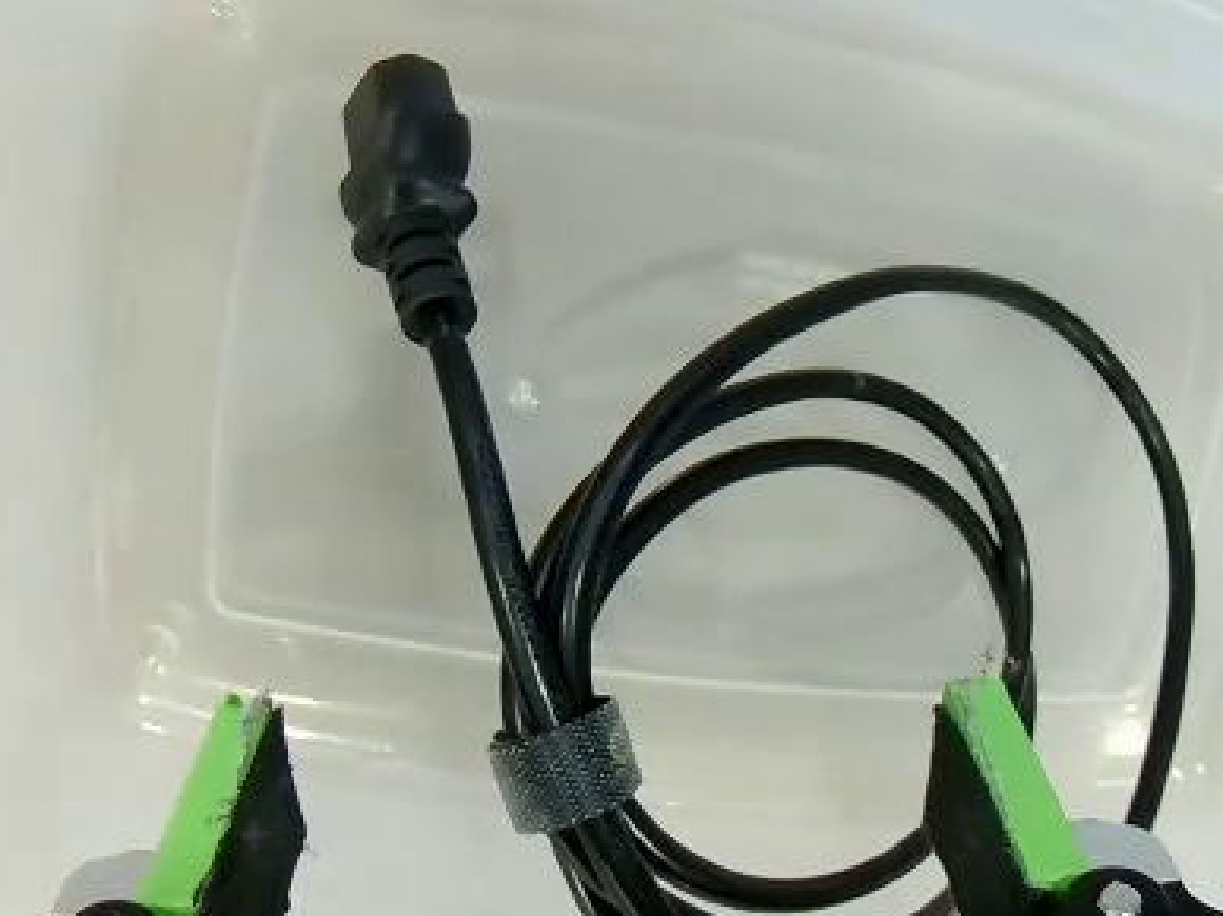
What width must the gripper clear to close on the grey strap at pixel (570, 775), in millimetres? About 17 mm.
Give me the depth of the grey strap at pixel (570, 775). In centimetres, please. Roughly 14.2 cm from the viewpoint.
